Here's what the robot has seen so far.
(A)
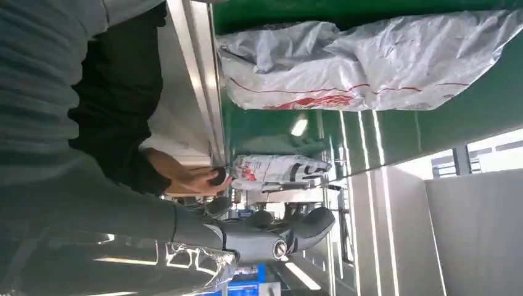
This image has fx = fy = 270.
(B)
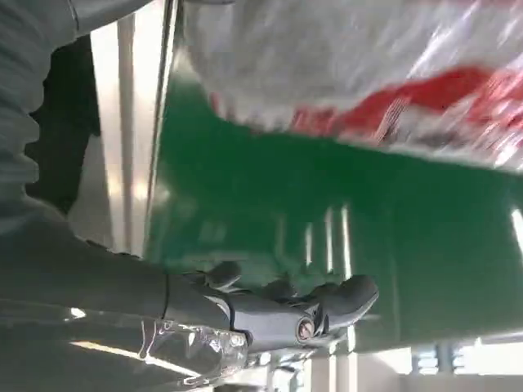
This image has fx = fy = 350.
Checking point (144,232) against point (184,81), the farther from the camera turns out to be point (144,232).
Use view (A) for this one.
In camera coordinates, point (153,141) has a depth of 1054 millimetres.
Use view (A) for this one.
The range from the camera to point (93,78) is 777 millimetres.
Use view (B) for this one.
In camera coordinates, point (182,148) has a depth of 315 millimetres.
